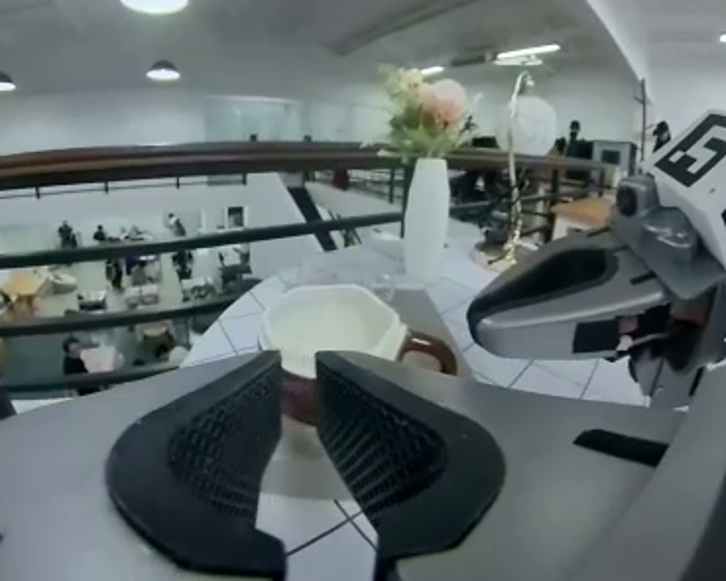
How do the spot at pixel (475,2) and the cup at (333,325) compare, which is closer to the camera? Reply in plain English. The closer one is the cup at (333,325).
How far is the cup at (333,325) away from the spot at pixel (215,282) in centimetres? Reply in plain English. About 636.2 cm apart.
Please report the distance between the lens and the spot at pixel (429,197). Report lengths in centimetres. Reply in plain English. About 47.2 cm.
How far away does the spot at pixel (272,300) sit from the point where this was shot in centimetres? Reply in plain English. The depth is 43.1 cm.
Is the spot at pixel (215,282) less than 800 cm from the camera? Answer yes or no. yes
Compare the spot at pixel (469,48) with the spot at pixel (85,176): which one is closer to the camera? Reply in plain English. Going with the spot at pixel (85,176).
does the camera sit more than 70 cm from the spot at pixel (431,93)
Answer yes or no. no
Could you tell me how far apart the spot at pixel (85,176) and the spot at pixel (431,93) really are in centimetres? Reply in plain English. Roughly 67.6 cm in a straight line.
